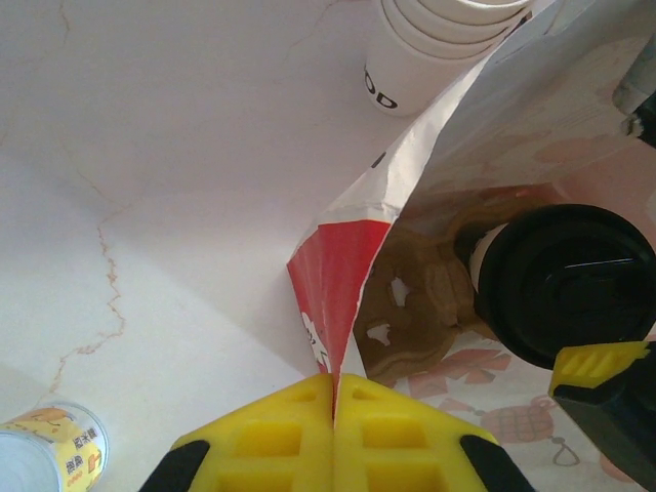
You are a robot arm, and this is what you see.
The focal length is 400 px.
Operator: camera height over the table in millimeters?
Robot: 327
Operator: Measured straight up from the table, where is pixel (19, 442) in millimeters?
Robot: 59
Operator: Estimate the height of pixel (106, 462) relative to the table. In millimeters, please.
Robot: 0
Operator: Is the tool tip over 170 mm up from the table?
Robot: yes
